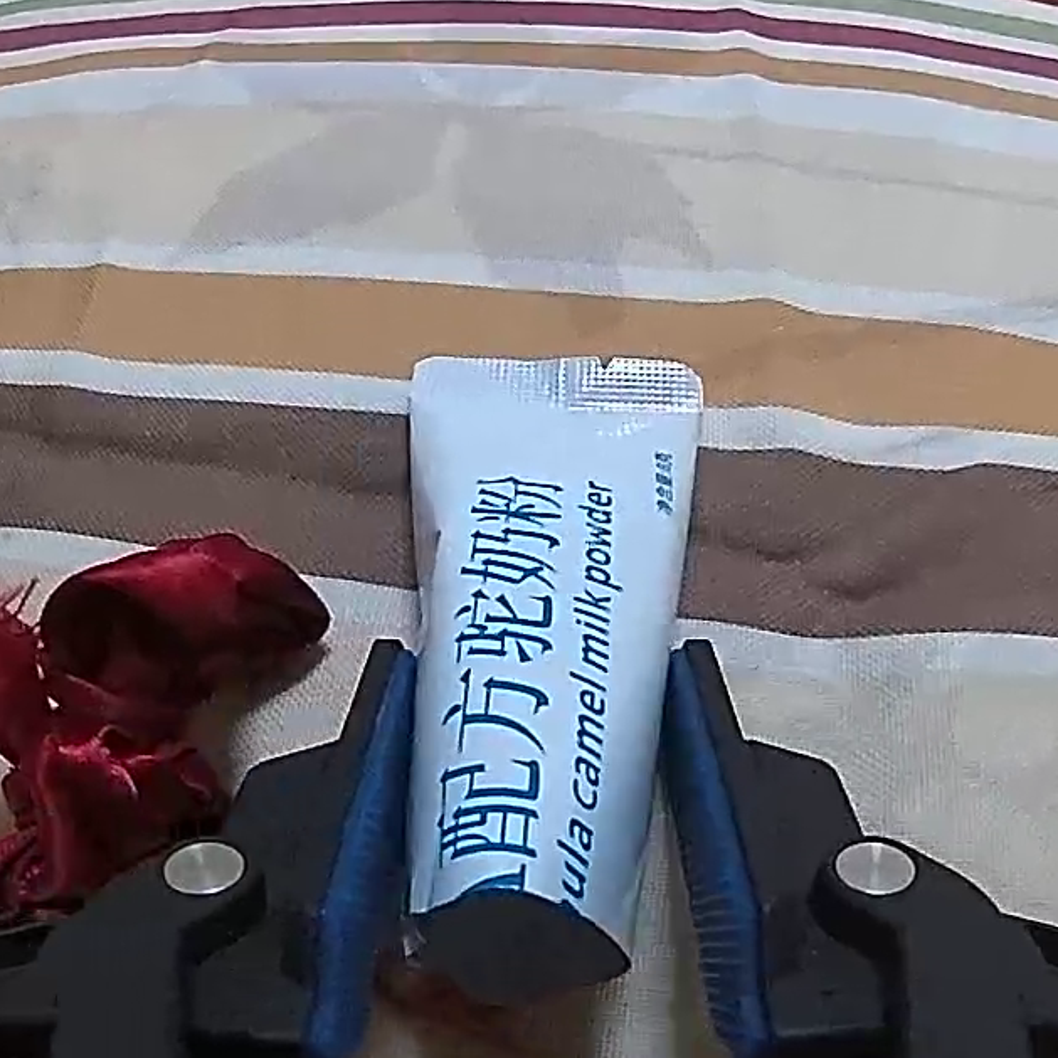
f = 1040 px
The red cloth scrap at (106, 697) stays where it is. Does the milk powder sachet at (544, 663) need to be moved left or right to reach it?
left
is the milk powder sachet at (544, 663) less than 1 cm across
nope
